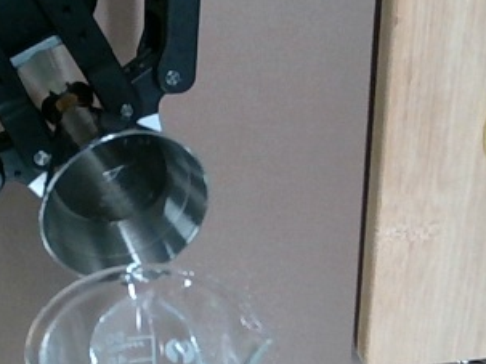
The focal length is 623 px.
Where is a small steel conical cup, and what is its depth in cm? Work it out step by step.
Position in the image: (122, 197)
Edge pixels: (40, 212), (207, 186)
Apparent span = sqrt((207 - 40)^2 + (212 - 186)^2) = 169 px
Real span: about 4.7 cm
Distance from the camera = focal length * real span / apparent span = 623 * 4.7 / 169 = 17.3 cm
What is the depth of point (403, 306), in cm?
34.7
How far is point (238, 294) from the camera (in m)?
0.348
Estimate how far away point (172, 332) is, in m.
0.159
